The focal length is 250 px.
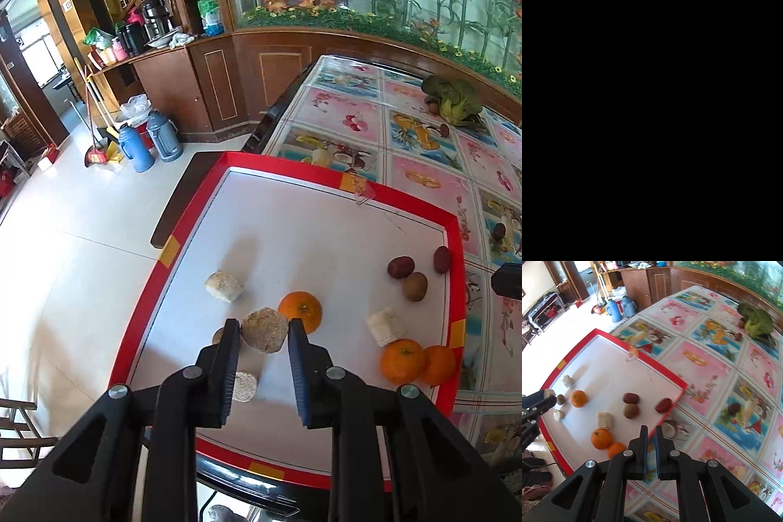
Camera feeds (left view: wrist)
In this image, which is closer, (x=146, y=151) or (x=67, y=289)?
(x=67, y=289)

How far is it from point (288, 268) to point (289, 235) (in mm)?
33

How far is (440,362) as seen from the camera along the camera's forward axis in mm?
137

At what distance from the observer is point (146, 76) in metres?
1.059

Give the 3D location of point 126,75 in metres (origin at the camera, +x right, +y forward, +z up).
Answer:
(-1.028, 1.277, 1.417)

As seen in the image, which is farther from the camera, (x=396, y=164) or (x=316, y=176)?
(x=396, y=164)

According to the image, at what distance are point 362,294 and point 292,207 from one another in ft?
0.352

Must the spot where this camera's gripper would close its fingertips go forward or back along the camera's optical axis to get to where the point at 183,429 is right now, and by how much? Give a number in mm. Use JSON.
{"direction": "back", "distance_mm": 78}

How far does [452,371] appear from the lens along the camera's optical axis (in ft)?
0.438

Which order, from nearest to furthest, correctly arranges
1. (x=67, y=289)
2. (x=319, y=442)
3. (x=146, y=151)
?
(x=319, y=442), (x=67, y=289), (x=146, y=151)

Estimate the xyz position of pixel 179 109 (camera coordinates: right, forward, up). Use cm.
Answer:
(-50.7, 127.9, 95.4)

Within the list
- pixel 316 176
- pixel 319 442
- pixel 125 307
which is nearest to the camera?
pixel 319 442

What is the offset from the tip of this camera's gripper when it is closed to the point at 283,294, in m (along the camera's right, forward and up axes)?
(0.018, 0.071, 0.010)

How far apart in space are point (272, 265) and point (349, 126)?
0.842ft

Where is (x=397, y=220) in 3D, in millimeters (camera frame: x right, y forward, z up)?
(144, 229, 43)

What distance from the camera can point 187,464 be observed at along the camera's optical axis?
0.042 m

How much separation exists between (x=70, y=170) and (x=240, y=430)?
2611 millimetres

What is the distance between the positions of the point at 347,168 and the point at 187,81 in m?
1.316

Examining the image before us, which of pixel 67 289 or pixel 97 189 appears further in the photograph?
pixel 97 189

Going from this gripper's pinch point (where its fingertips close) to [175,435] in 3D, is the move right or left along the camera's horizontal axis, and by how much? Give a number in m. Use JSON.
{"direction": "left", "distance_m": 0.023}

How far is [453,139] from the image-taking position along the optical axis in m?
0.296

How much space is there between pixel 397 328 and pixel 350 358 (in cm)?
4.3

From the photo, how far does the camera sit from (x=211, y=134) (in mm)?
1429

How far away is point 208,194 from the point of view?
23.6cm

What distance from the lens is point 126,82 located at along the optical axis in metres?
1.314

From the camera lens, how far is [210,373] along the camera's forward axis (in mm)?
79

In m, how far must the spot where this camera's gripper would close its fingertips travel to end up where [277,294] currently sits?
0.073
